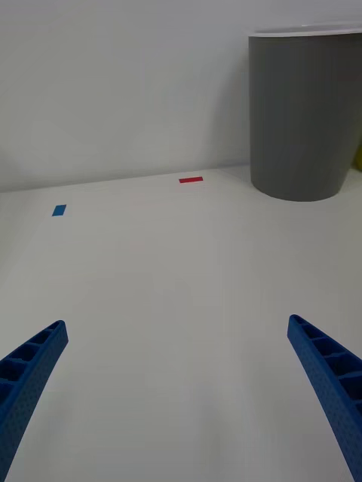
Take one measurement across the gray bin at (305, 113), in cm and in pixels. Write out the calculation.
Real span ≈ 28.8 cm
Edge pixels: (305, 25), (305, 201)
Apparent span = 201 − 25 = 176 px
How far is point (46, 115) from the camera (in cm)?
51.5
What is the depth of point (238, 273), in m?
0.35
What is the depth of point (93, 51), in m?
0.47
